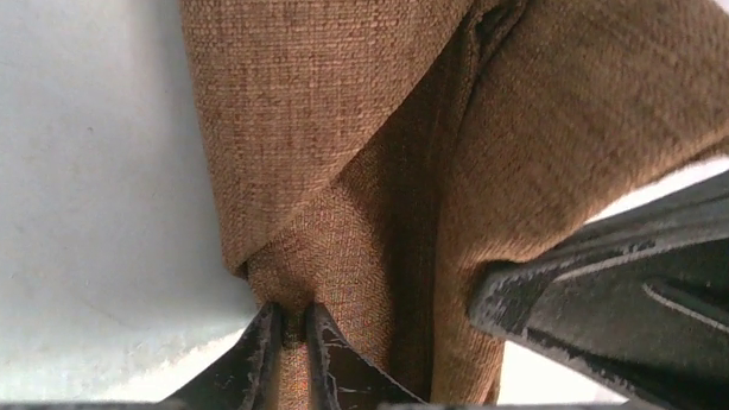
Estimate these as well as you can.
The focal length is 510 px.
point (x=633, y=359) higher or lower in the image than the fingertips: lower
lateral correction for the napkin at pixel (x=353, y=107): right
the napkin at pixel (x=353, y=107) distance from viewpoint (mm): 110
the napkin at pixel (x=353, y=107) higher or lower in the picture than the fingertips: higher
